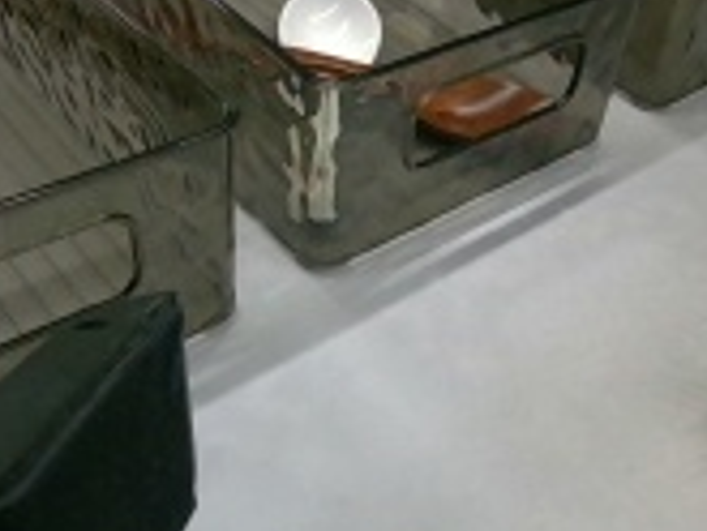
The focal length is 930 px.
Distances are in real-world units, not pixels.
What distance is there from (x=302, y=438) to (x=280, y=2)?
248 millimetres

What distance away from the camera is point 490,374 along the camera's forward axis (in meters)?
0.291

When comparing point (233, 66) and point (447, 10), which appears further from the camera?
point (447, 10)

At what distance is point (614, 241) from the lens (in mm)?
340

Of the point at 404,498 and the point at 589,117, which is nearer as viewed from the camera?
the point at 404,498

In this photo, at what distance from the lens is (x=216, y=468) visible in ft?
0.859

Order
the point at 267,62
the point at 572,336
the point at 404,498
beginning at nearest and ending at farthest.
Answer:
the point at 404,498 < the point at 267,62 < the point at 572,336

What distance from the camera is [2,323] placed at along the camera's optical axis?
0.963 feet

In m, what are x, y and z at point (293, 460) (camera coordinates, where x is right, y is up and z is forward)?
(-0.016, -0.055, 0.265)

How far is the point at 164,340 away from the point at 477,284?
0.764 feet

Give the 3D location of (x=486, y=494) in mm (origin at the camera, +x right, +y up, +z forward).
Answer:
(38, -65, 260)

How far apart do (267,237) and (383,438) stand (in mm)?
91

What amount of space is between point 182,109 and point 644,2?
0.211 m

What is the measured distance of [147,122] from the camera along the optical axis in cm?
30.1

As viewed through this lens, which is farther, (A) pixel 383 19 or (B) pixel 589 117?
(A) pixel 383 19

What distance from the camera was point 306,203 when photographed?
30.0cm

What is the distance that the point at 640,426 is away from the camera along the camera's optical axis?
280 millimetres

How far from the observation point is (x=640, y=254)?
336 mm

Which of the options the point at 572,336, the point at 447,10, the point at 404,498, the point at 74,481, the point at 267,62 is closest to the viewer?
the point at 74,481

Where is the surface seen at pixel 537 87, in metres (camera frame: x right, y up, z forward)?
(0.068, 0.066, 0.340)

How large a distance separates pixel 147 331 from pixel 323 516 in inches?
6.77

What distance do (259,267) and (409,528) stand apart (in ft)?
0.356

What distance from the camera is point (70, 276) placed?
310 millimetres
